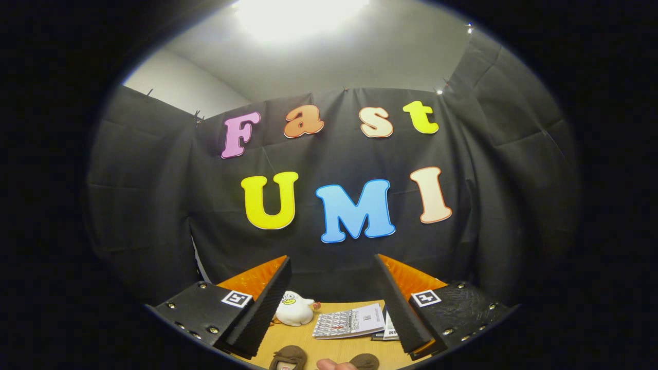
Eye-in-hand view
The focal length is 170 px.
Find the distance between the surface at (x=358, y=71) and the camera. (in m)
I'd estimate 1.22 metres.

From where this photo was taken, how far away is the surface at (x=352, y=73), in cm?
It's roughly 125 centimetres from the lens.

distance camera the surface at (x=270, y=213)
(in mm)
Depth: 735 millimetres.

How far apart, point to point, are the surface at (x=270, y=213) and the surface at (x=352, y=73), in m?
Somewhere around 1.60 metres.

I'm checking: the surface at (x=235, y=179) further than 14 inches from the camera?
yes

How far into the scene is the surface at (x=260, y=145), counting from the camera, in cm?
79 centimetres.

